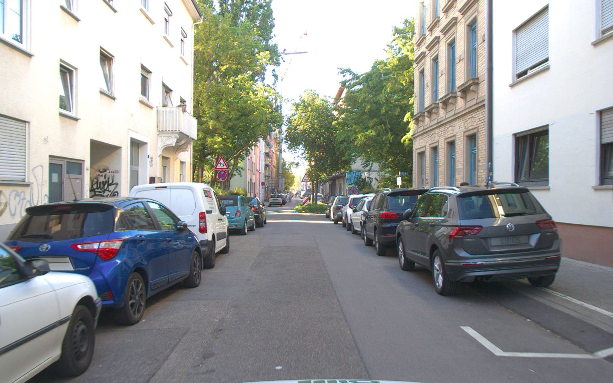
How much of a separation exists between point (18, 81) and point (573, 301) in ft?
36.9

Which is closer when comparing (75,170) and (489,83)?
(75,170)

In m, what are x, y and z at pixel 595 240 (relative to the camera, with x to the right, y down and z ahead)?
(5.68, 0.98, 10.30)

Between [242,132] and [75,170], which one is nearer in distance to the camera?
[75,170]

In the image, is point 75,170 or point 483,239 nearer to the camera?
point 483,239

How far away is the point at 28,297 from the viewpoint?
3580 mm

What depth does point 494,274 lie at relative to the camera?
24.5 feet

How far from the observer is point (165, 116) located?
22242 millimetres

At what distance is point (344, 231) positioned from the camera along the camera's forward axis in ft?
73.5

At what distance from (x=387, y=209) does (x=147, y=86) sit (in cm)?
1278

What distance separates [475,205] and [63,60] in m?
10.9

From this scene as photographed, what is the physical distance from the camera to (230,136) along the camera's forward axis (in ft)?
110

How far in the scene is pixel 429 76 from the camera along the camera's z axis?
2327 cm

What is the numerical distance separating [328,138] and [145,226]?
3664cm

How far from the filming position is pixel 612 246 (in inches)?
385

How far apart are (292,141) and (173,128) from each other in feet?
73.6

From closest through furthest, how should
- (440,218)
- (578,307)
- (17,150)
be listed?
(578,307) < (440,218) < (17,150)

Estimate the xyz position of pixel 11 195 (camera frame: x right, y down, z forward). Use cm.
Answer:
(-625, 14, 1072)

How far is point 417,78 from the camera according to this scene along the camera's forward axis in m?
25.6

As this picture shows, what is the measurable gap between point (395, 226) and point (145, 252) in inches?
298

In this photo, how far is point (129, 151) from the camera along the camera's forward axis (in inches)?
728

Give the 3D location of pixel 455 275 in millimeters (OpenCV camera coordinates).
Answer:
(2129, 1225, 7626)

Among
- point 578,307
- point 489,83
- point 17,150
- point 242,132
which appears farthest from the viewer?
point 242,132
